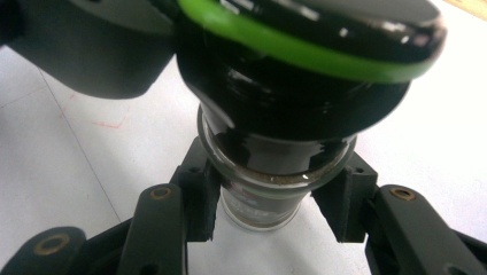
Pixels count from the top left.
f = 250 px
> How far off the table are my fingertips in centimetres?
I'd estimate 3.0 cm.
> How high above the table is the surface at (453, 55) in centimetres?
It's 0.0 cm up.
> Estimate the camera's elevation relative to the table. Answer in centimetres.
The camera is at 13.3 cm.
